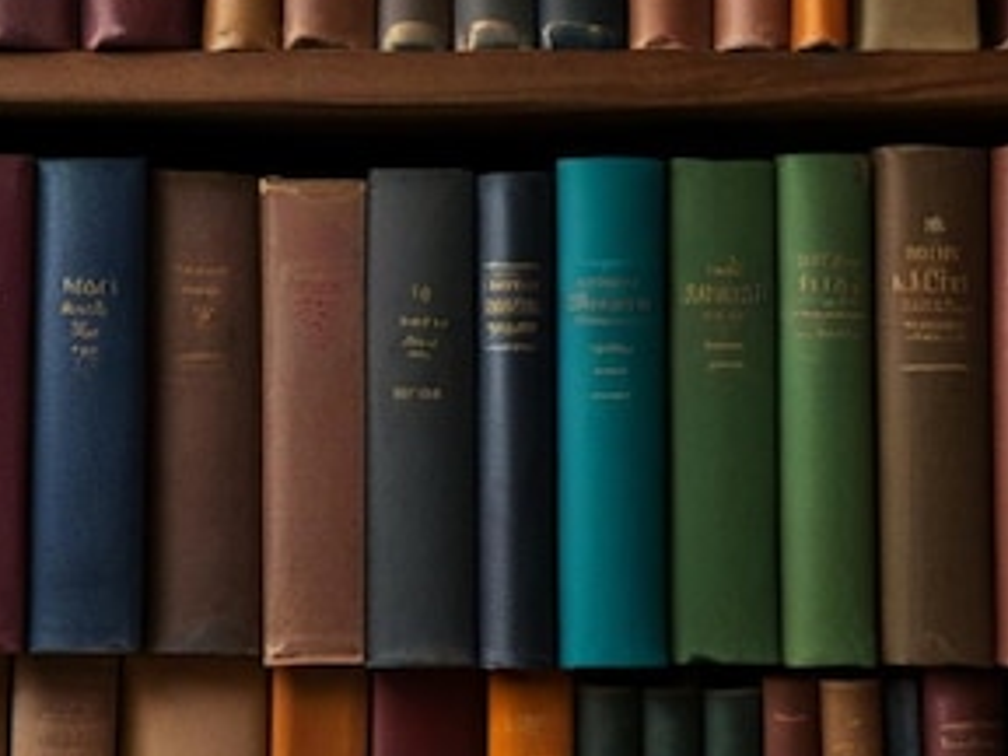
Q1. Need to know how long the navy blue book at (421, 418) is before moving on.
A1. 0.21 m

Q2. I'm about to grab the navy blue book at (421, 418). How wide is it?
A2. 0.05 m

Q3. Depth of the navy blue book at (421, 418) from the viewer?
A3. 1.74 m

